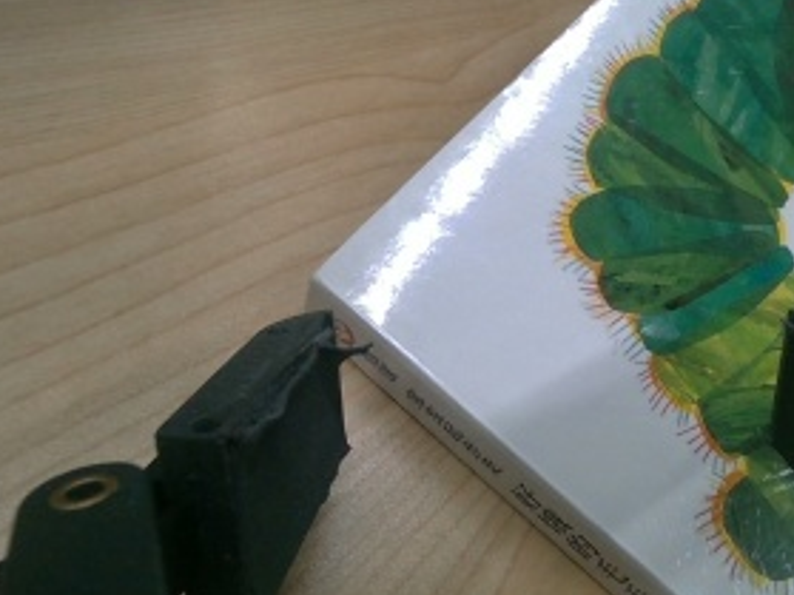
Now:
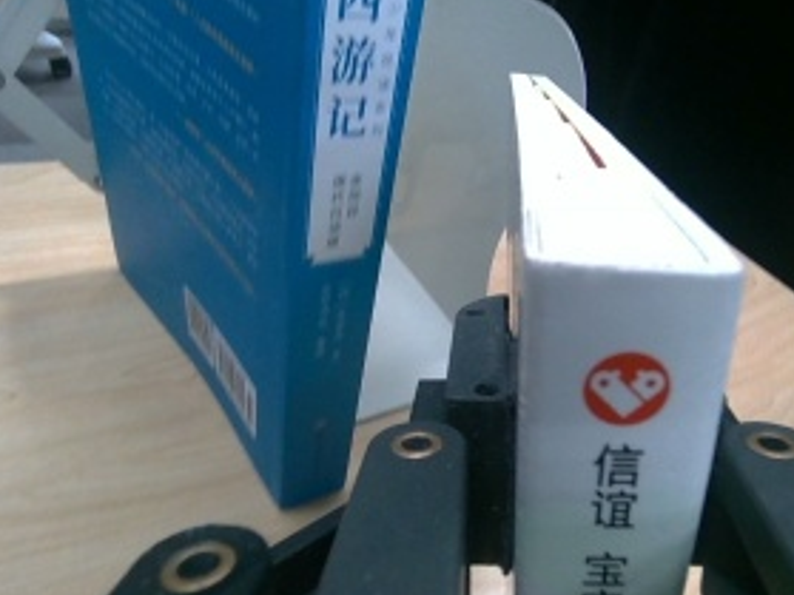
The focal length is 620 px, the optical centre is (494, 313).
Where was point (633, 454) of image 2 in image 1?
moved
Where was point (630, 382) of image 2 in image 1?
moved
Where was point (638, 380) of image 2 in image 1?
moved
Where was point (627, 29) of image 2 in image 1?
out of view
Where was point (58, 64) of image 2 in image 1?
out of view
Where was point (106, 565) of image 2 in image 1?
out of view
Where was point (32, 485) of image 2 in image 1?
out of view
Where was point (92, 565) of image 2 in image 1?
out of view
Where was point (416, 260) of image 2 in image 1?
out of view
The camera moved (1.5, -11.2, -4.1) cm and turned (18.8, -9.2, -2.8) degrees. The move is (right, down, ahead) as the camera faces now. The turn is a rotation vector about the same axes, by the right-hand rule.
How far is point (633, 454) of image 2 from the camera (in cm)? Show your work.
In image 1: it moved, so can't triangulate
Depth by eye ≈ 6.5 cm
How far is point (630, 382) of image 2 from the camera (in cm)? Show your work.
In image 1: it moved, so can't triangulate
Depth by eye ≈ 6.1 cm
